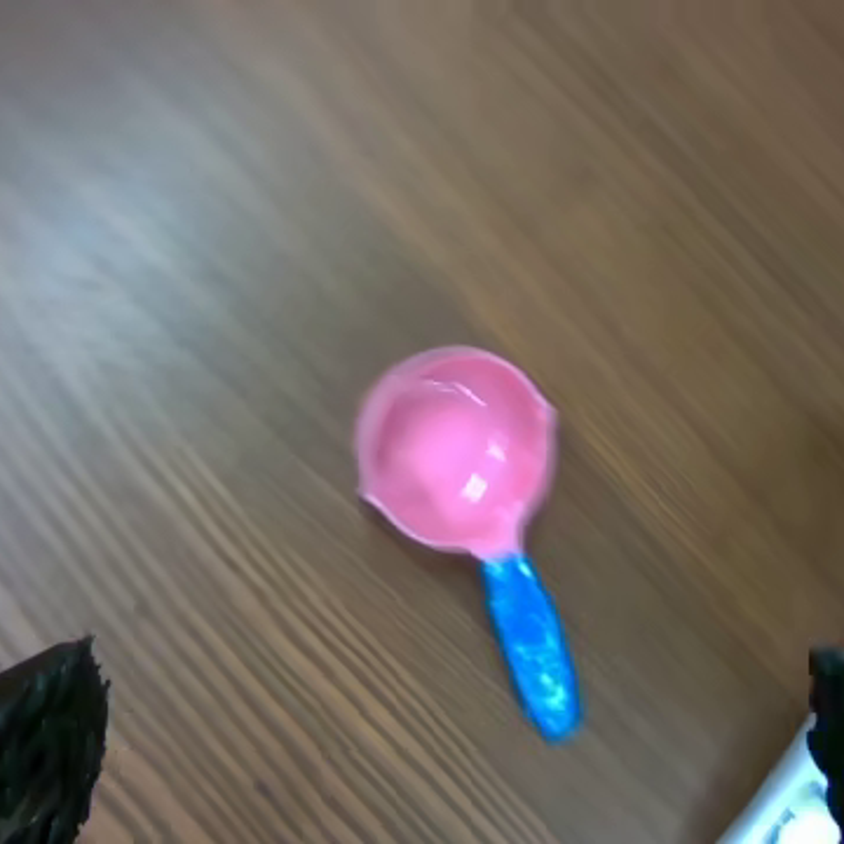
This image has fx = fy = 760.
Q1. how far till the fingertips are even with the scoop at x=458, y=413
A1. Roughly 20.5 cm

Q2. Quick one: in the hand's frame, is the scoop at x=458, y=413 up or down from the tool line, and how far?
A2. Down: 5.9 cm

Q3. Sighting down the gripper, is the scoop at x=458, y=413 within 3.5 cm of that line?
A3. No

